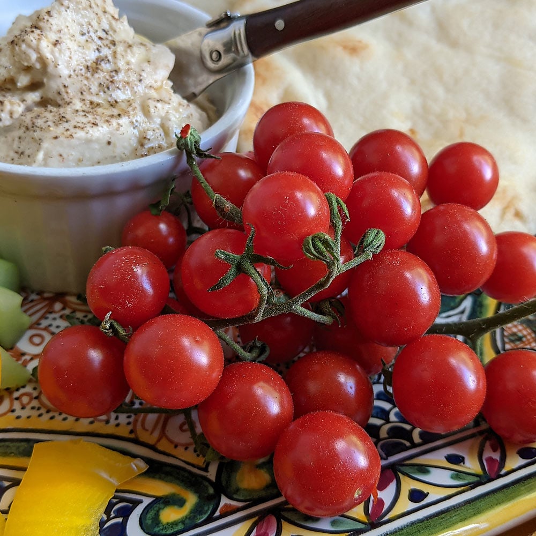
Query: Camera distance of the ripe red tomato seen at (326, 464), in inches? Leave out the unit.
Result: 8.0
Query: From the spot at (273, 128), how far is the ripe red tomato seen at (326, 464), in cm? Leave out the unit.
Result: 9.6
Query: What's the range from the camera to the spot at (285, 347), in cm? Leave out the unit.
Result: 24.8
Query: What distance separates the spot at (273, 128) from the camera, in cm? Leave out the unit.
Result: 25.0
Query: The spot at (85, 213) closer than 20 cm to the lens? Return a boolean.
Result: False
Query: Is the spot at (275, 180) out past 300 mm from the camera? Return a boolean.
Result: False
